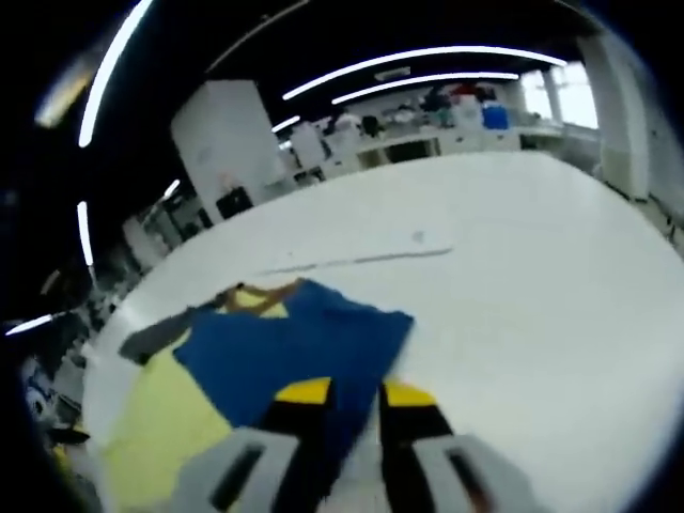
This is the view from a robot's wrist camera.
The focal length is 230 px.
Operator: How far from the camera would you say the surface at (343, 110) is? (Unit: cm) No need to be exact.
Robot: approximately 448 centimeters
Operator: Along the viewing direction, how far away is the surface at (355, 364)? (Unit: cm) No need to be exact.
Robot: approximately 15 centimeters
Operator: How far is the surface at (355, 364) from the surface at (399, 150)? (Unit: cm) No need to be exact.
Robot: approximately 314 centimeters
